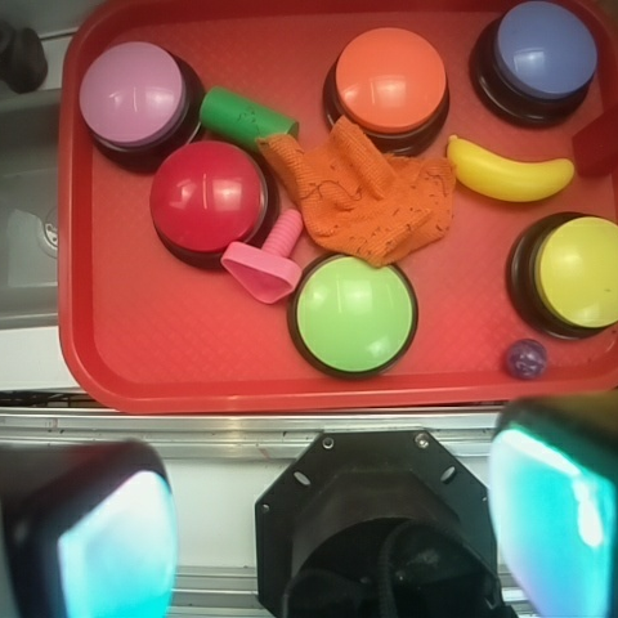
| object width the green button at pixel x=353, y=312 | 7.2 cm. |
